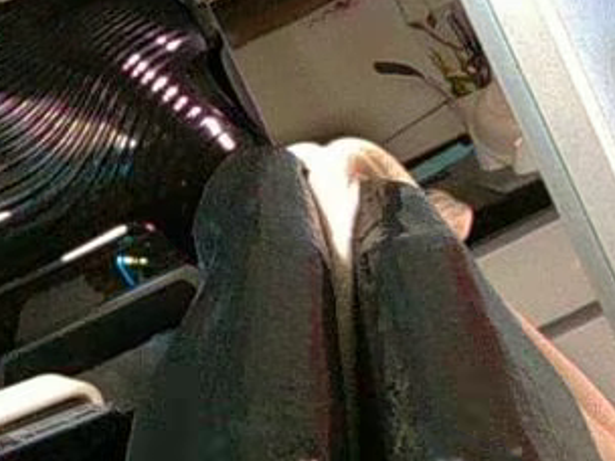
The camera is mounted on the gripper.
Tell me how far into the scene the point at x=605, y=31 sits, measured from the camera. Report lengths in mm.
304 millimetres

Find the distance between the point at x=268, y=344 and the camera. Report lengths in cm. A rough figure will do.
6 centimetres

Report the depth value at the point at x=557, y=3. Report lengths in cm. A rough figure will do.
33 centimetres

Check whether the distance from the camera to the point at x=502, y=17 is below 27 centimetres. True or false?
False

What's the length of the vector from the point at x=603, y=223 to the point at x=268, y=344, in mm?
357 millimetres

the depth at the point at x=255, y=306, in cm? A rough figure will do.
7 centimetres

